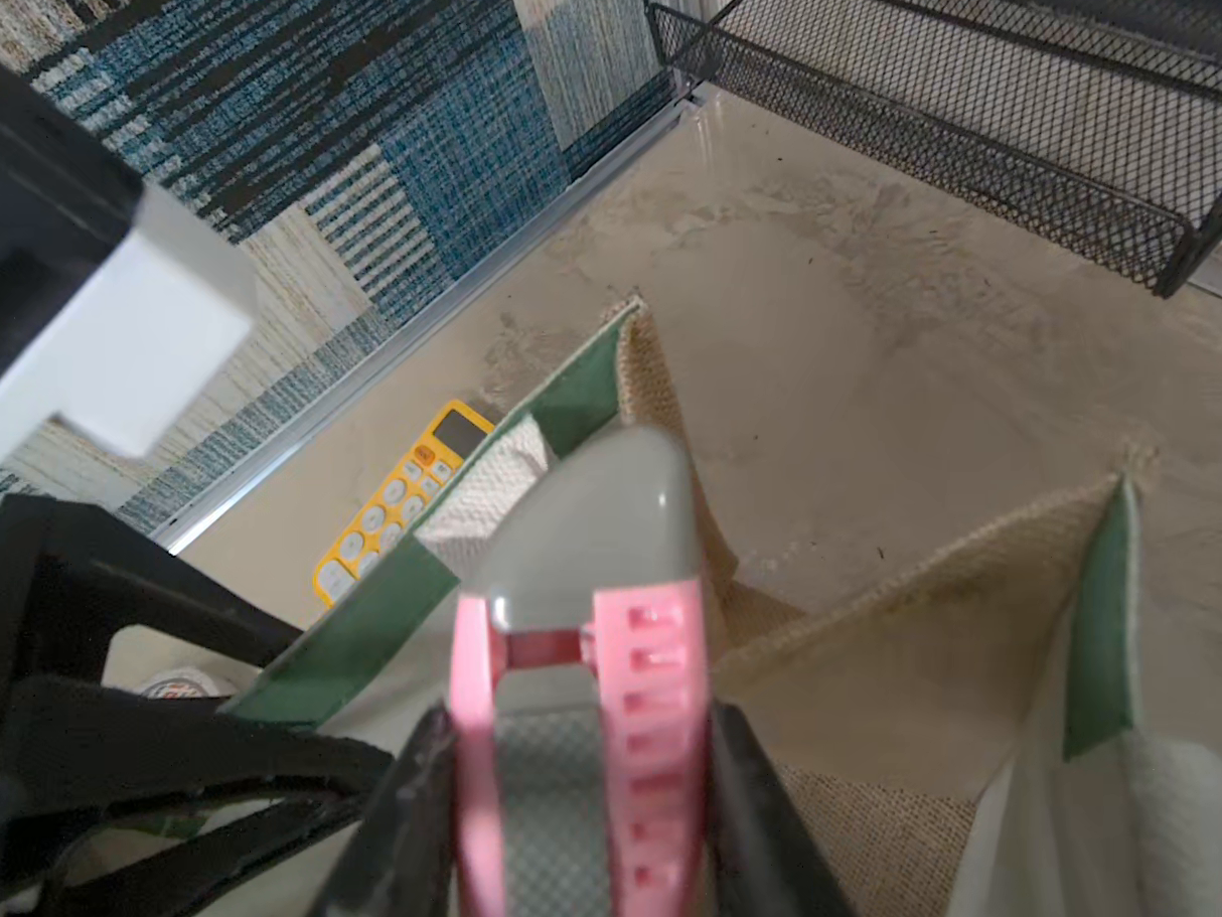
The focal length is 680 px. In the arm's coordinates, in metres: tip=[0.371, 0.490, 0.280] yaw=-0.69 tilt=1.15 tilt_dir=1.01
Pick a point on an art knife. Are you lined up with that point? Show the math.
Art knife: pixel (651, 665)
Spot straight below the gripper: (580, 760)
Error right in the image ~ 0.013 m
Error up in the image ~ 0.008 m
Image right, in the arm's axes = (cos(yaw), sin(yaw)) = (cos(-0.69), sin(-0.69)) = (0.771, -0.637)
Image up, in the arm's axes = (-sin(yaw), cos(yaw)) = (0.637, 0.771)
Move = error right * image right + error up * image up = 0.013 * (0.771, -0.637) + 0.008 * (0.637, 0.771) = (0.015, -0.002) m
Target = tip + move = (0.371, 0.490) + (0.015, -0.002) = (0.386, 0.488) m
Length of the move = sqrt(0.015**2 + (-0.002)**2) = 0.015 m
Lined up (within 0.02 m)? 0.015 < 0.02, so yes
